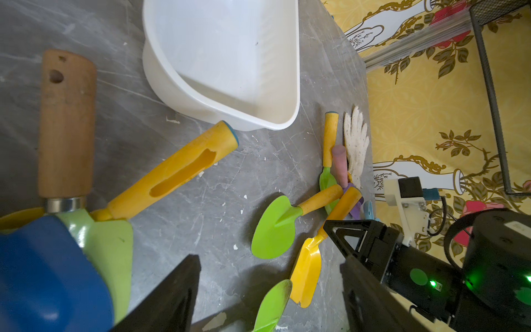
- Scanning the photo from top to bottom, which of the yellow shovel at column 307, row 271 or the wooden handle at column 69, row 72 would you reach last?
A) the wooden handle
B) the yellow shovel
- B) the yellow shovel
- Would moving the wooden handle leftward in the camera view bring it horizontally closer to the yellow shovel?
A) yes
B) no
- B) no
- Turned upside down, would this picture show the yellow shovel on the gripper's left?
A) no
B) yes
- B) yes
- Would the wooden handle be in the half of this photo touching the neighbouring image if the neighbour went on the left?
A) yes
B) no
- A) yes
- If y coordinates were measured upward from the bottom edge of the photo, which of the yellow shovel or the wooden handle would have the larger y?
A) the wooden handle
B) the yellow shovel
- A) the wooden handle
